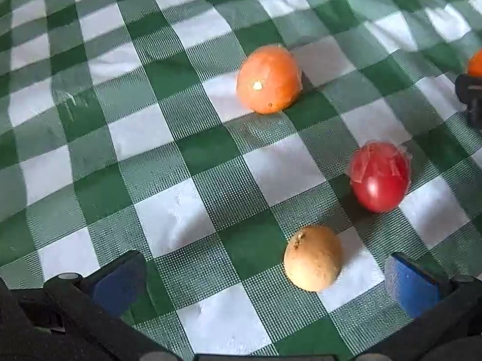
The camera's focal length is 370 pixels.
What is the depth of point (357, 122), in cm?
20.0
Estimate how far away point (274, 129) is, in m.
0.197
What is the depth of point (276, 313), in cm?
15.0
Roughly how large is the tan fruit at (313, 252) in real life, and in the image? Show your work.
Physical size ≈ 2.9 cm
Opposite edges: (313, 225), (313, 291)
Size in the image = 291 - 225 = 66 px
